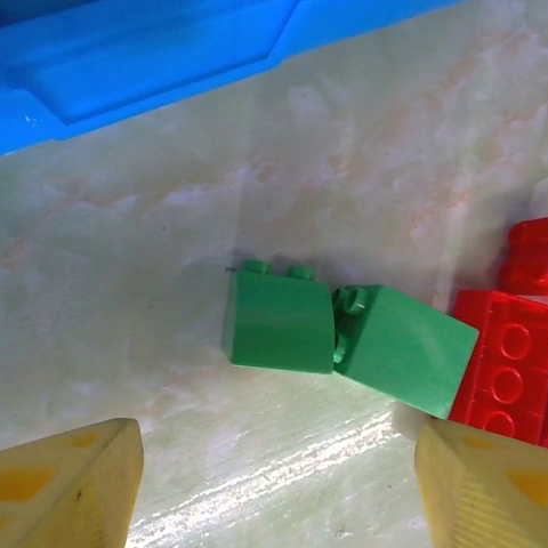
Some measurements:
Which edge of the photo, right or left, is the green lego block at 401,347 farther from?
left
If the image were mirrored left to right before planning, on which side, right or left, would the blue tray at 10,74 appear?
right
